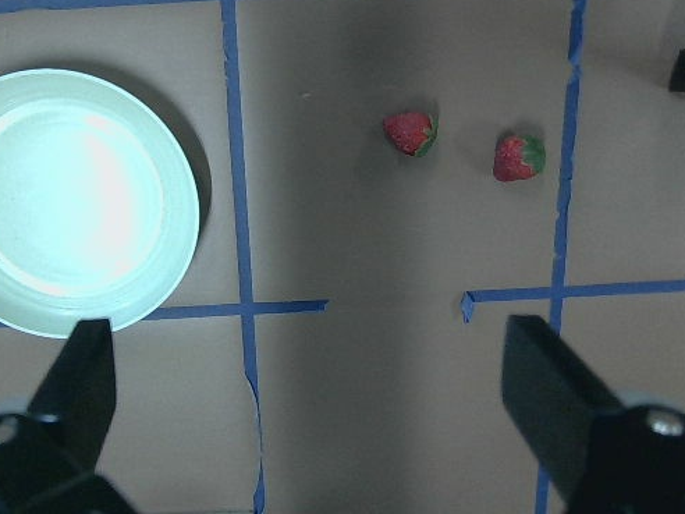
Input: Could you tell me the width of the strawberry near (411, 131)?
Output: 3.4 centimetres
